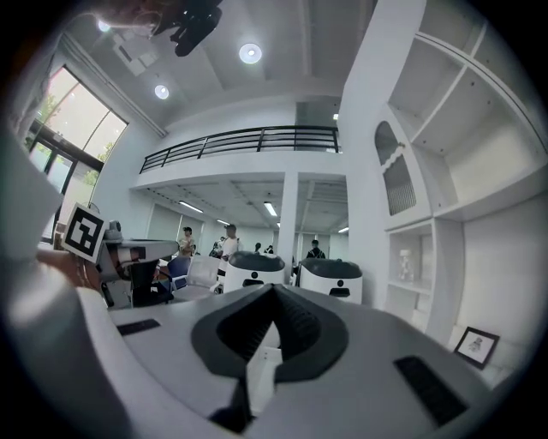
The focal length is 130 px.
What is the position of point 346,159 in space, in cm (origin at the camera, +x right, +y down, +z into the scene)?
(116.0, -102.0, 186.8)

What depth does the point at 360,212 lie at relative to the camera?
1.36 metres

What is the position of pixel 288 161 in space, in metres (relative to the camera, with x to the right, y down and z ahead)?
(0.217, -1.001, 2.071)

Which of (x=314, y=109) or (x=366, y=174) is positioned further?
(x=314, y=109)

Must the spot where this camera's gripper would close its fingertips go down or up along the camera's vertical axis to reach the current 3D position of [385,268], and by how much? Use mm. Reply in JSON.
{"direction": "down", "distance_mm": 312}

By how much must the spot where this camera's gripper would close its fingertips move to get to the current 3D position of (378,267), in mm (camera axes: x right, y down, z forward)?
(857, 338, 764)

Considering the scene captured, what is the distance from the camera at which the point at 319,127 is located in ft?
8.05

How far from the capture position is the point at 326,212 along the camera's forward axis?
426.7cm

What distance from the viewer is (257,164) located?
2.15 metres

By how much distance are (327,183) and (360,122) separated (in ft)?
4.87

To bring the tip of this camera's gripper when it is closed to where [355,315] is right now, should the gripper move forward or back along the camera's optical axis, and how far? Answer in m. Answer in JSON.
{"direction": "back", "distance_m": 0.052}

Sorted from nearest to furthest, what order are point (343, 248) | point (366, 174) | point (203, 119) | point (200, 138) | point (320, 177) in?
point (366, 174) → point (320, 177) → point (200, 138) → point (203, 119) → point (343, 248)

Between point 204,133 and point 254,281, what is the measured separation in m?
4.28

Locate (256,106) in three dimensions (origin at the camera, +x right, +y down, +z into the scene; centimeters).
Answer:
(-59.2, -341.6, 311.5)

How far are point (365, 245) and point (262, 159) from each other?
2.04 meters

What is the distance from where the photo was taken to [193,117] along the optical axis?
343.1cm

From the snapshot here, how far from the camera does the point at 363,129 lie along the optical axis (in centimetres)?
116.6

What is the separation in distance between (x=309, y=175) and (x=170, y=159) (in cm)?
393.5

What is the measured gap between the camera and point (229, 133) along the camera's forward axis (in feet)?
8.97

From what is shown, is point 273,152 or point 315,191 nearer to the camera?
point 273,152

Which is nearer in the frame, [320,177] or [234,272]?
[234,272]

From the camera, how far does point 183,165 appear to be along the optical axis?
2495 mm

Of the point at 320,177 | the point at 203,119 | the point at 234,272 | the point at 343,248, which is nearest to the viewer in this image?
the point at 234,272

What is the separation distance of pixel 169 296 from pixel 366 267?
2.15 m

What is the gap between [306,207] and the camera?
12.237 ft

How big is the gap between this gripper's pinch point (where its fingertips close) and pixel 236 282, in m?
0.98

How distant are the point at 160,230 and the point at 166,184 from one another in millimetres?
3031
